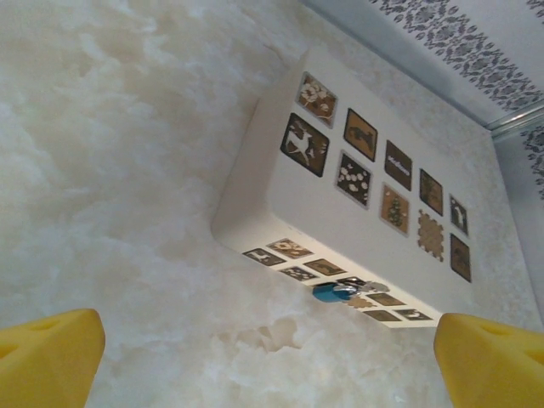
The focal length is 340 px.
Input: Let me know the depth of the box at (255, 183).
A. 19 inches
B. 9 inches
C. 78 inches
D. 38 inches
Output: B. 9 inches
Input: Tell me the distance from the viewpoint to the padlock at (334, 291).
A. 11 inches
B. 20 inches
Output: A. 11 inches
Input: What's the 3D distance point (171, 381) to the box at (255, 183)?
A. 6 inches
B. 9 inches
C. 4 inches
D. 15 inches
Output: A. 6 inches
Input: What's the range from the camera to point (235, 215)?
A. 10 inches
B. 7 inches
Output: A. 10 inches
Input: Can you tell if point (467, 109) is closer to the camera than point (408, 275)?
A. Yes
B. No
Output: B. No
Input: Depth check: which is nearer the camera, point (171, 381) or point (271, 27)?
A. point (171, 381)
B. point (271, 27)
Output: A. point (171, 381)
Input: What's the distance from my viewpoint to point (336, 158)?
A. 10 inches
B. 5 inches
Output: A. 10 inches
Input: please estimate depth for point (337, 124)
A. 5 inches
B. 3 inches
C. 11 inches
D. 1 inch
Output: C. 11 inches
